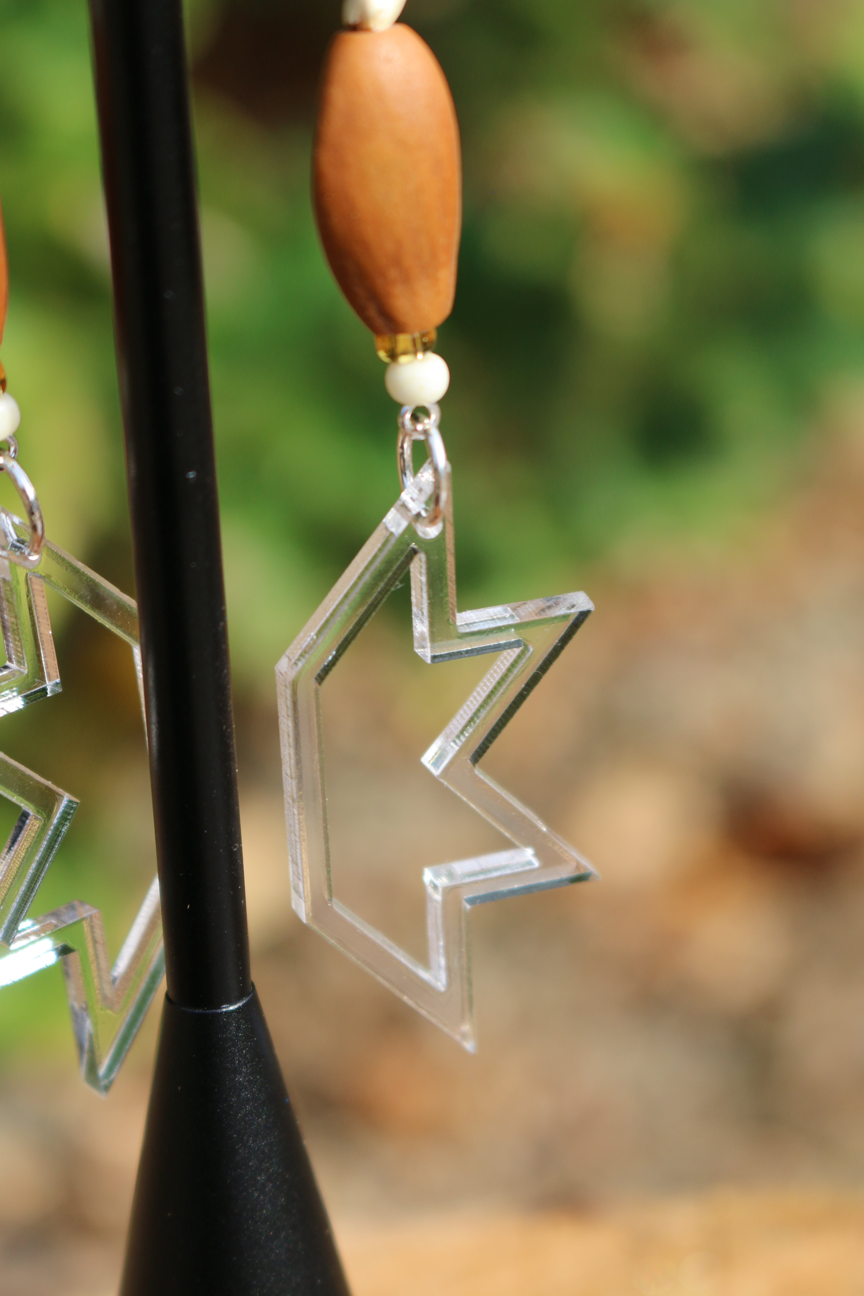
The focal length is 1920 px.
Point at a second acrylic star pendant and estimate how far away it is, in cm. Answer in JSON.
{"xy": [447, 757], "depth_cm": 13.6}
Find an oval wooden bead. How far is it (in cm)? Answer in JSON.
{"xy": [390, 179], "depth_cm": 11.9}
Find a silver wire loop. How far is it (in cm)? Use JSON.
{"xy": [434, 451], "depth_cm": 12.7}
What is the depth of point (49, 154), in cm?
17.8
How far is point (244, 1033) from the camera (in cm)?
13.0
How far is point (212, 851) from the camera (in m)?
0.13
